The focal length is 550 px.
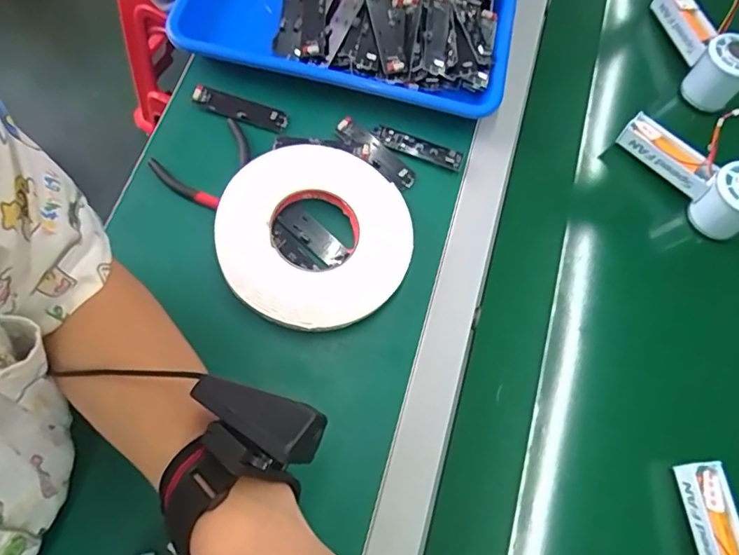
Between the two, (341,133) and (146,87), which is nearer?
(341,133)

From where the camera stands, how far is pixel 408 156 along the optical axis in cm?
53.6

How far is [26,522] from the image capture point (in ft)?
1.143

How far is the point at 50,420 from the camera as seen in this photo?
1.272 feet

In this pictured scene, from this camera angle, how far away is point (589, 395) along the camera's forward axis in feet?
2.510

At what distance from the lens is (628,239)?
25.04 inches

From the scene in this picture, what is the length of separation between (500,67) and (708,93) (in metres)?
0.239

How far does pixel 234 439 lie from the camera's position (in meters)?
0.277

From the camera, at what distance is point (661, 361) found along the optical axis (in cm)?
68.5

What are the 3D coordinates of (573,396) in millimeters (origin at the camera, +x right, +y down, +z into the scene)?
(290, 170, 778)

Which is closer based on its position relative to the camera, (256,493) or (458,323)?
(256,493)

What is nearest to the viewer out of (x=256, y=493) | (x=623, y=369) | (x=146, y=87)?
(x=256, y=493)

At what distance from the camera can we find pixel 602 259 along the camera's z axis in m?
0.675

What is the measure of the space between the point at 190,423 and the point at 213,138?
0.302m

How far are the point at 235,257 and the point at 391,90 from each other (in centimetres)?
22.4

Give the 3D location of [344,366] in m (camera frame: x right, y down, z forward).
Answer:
(-0.022, 0.077, 0.475)

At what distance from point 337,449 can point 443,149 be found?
0.982 ft

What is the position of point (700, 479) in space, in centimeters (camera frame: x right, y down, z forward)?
(26.9, 16.5, 44.6)

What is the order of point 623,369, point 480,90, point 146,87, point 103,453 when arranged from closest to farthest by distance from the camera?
1. point 103,453
2. point 480,90
3. point 623,369
4. point 146,87

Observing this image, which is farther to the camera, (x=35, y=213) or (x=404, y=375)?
(x=404, y=375)

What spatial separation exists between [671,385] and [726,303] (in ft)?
0.463

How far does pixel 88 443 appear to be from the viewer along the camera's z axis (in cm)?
44.1

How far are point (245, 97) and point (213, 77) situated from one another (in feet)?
0.126
